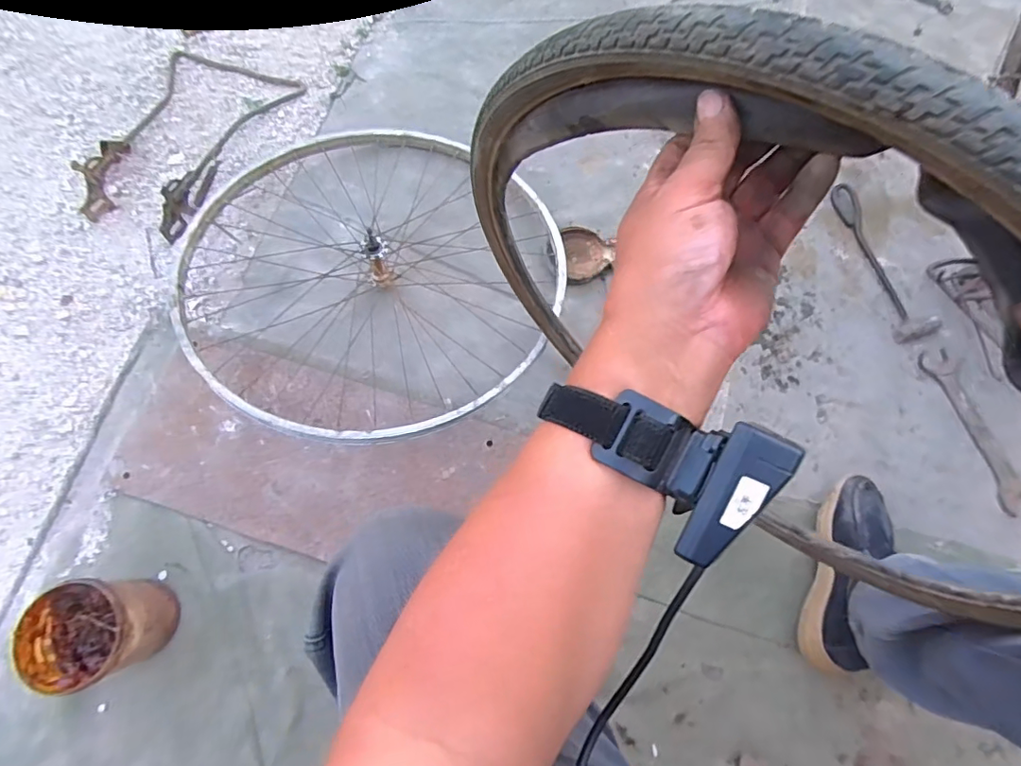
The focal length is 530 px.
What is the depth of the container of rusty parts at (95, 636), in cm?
68.6
